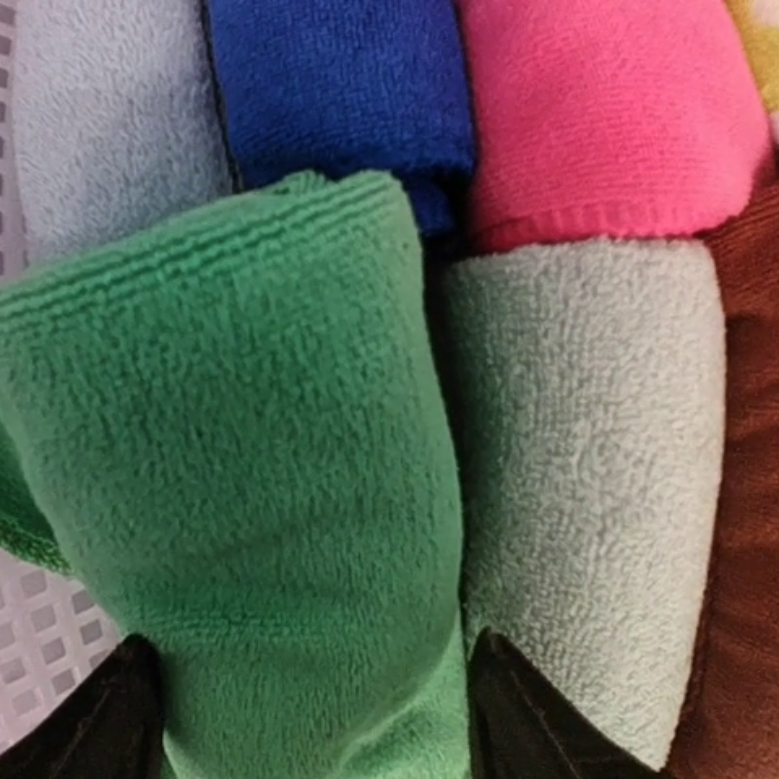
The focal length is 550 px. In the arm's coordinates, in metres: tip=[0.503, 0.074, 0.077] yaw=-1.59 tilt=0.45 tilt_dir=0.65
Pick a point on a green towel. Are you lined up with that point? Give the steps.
Green towel: pixel (190, 417)
Where the gripper would land: (315, 661)
Gap right in the image: about -0.008 m
Gap up in the image: about 0.050 m
Image right, in the arm's axes = (cos(yaw), sin(yaw)) = (cos(-1.59), sin(-1.59)) = (-0.019, -1.000)
Image up, in the arm's axes = (-sin(yaw), cos(yaw)) = (1.000, -0.019)
Move = gap right * image right + gap up * image up = -0.008 * (-0.019, -1.000) + 0.050 * (1.000, -0.019) = (0.050, 0.007) m
Goal = tip + move = (0.503, 0.074) + (0.050, 0.007) = (0.553, 0.081) m
Length of the move = sqrt(0.050^2 + 0.007^2) = 0.050 m
Lined up (within 0.02 m)? 0.050 >= 0.02, so no
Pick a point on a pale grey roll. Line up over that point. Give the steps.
Pale grey roll: pixel (114, 98)
Where the gripper would land: (315, 661)
Gap right in the image: about -0.042 m
Gap up in the image: about 0.109 m
Image right, in the arm's axes = (cos(yaw), sin(yaw)) = (cos(-1.59), sin(-1.59)) = (-0.019, -1.000)
Image up, in the arm's axes = (-sin(yaw), cos(yaw)) = (1.000, -0.019)
Move = gap right * image right + gap up * image up = -0.042 * (-0.019, -1.000) + 0.109 * (1.000, -0.019) = (0.110, 0.040) m
Goal = tip + move = (0.503, 0.074) + (0.110, 0.040) = (0.613, 0.114) m
Length of the move = sqrt(0.110^2 + 0.040^2) = 0.117 m
Lined up already (within 0.02 m)? 0.117 >= 0.02, so no
